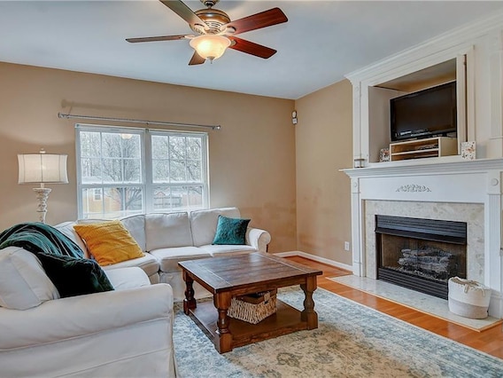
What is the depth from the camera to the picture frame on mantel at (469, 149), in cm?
291.0
